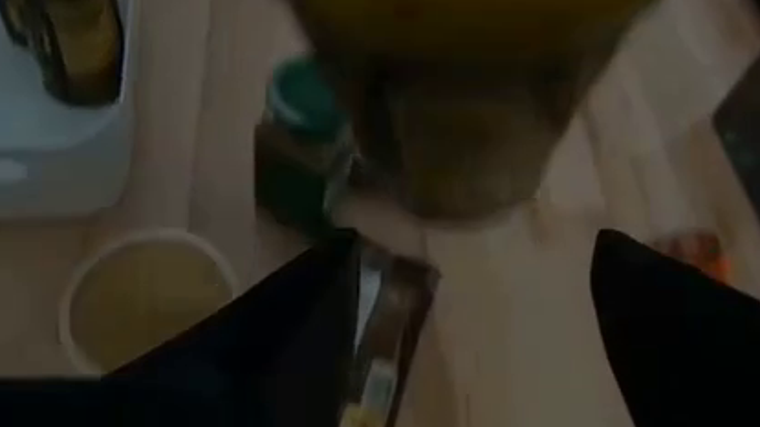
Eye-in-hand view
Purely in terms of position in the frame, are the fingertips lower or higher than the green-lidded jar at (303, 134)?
lower
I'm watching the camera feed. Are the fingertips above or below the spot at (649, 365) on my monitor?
above
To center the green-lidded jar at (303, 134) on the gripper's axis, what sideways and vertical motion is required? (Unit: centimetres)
left: 6.8, down: 3.3
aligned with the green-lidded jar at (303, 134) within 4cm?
no
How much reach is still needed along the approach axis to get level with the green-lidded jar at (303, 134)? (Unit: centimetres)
16.3
